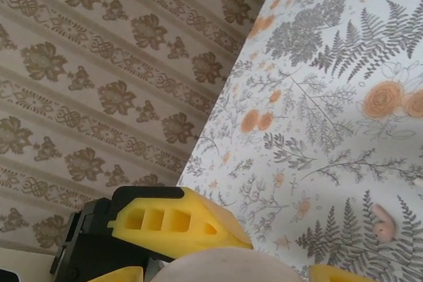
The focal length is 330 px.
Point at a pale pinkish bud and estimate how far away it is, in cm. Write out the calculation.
Location: (383, 221)
Opposite edges: (384, 208), (385, 242)
Size in pixels = sqrt((385 - 384)^2 + (242 - 208)^2) = 34 px
Physical size ≈ 2.7 cm
Distance from the camera = focal length * physical size / size in pixels = 330 * 2.7 / 34 = 26.2 cm
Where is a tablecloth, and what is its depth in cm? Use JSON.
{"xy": [353, 57], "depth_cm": 37.0}
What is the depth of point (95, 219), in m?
0.17
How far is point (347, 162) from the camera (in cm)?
32.1
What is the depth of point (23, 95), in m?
0.56
